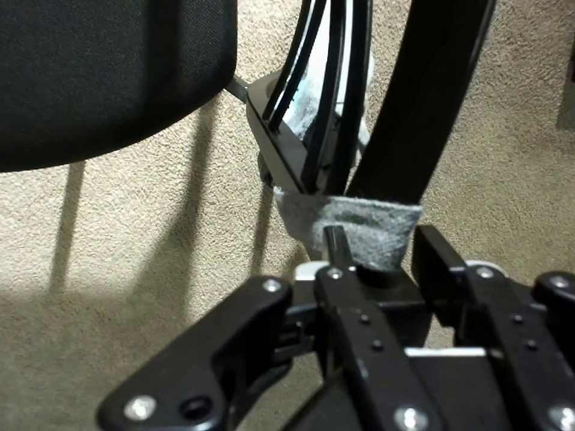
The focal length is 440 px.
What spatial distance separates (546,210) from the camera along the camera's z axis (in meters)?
1.102

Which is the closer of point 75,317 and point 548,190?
point 548,190

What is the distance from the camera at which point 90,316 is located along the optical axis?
122.1 cm

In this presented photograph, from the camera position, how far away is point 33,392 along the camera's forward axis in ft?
4.334

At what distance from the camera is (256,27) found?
37.13 inches

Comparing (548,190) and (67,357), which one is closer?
(548,190)

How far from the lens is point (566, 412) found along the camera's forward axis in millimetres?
68

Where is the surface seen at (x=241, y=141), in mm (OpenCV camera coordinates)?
(-108, -173, 1034)

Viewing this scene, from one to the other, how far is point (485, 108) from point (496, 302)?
1.024m

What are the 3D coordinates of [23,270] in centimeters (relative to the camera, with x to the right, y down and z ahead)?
(-67.9, 14.3, 116.3)

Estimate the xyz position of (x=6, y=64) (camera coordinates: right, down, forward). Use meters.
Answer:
(-0.316, -0.171, 0.509)

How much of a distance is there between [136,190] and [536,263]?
1.059 metres

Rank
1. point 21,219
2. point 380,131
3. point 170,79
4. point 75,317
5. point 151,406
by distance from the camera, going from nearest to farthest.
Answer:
point 151,406 < point 380,131 < point 170,79 < point 21,219 < point 75,317

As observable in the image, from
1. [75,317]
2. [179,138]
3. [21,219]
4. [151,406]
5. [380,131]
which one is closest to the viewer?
[151,406]

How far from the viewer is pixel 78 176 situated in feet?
3.494

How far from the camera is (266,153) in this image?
36.2 centimetres

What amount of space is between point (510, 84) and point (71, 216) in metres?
1.089

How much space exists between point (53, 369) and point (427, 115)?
4.687 feet

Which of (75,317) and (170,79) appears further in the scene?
(75,317)

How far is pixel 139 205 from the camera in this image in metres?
1.096

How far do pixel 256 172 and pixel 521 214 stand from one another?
0.686 m

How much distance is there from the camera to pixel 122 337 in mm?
1250

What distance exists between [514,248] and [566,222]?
5.60 inches
